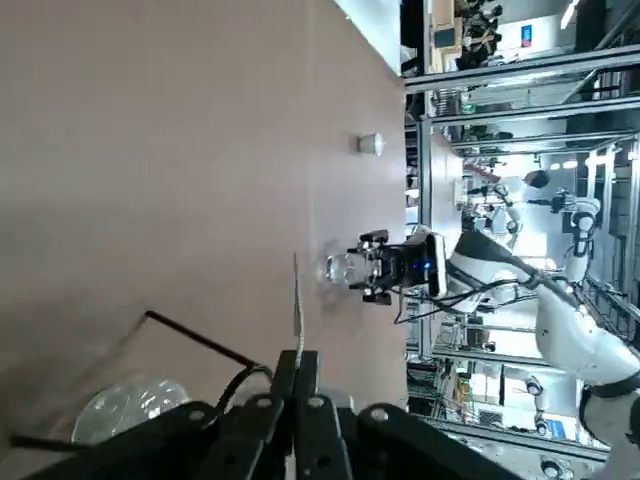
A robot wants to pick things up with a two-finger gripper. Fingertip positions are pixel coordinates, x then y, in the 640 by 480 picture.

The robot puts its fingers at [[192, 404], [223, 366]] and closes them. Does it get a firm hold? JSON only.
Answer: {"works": false, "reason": "finger_hits_object"}

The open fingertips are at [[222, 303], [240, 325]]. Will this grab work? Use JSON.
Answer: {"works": false, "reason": "misses"}

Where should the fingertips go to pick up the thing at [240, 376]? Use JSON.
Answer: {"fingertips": [[216, 340], [216, 406]]}

